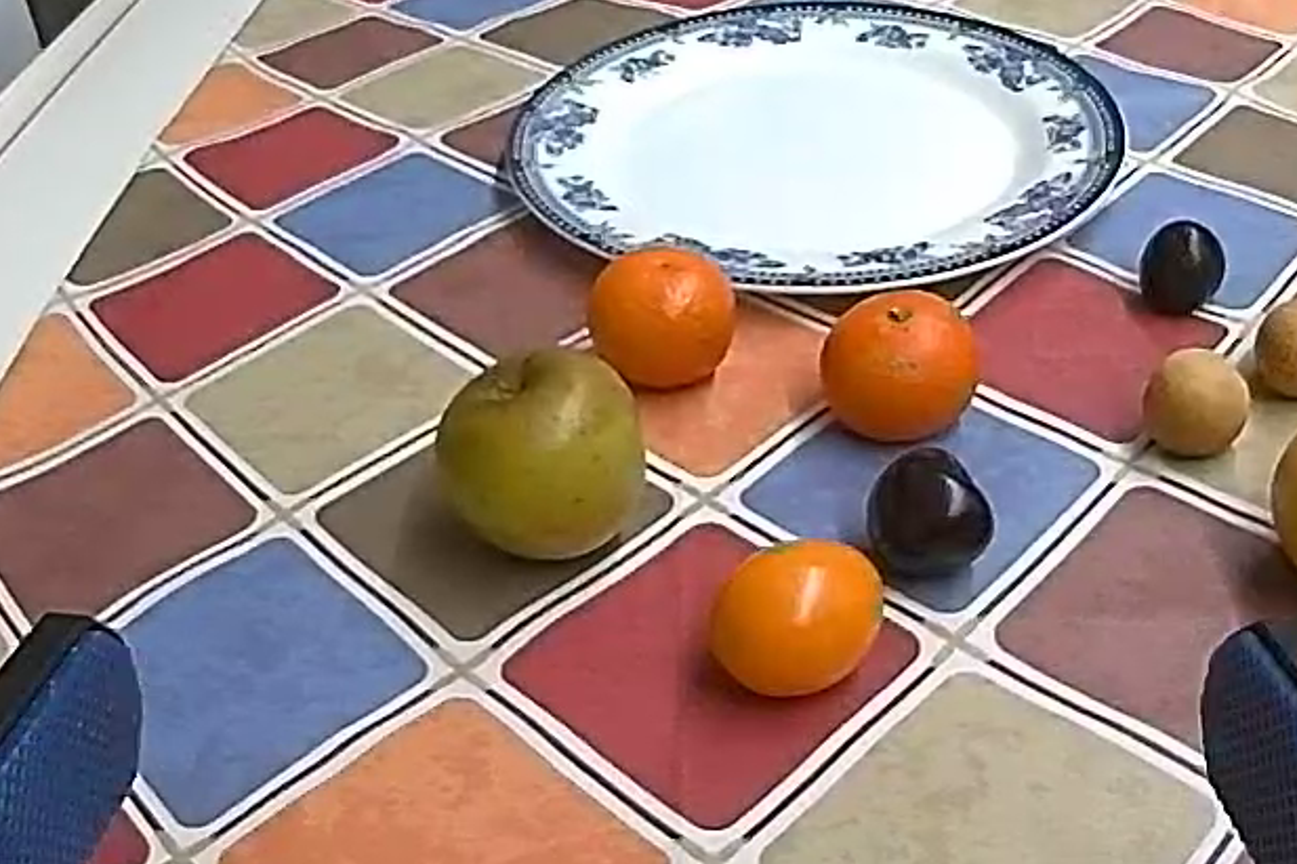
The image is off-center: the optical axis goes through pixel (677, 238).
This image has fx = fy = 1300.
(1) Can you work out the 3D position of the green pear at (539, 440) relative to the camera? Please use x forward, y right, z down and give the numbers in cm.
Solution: (28.0, -2.9, 3.9)
